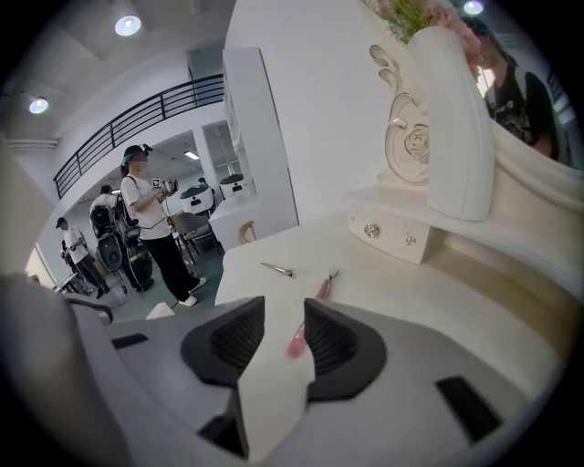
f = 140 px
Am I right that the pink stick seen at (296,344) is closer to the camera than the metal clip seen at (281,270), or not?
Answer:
yep
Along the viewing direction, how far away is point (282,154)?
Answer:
83.3 cm
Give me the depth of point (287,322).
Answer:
15.3 cm
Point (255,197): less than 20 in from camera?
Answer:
nope
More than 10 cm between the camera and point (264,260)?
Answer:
yep
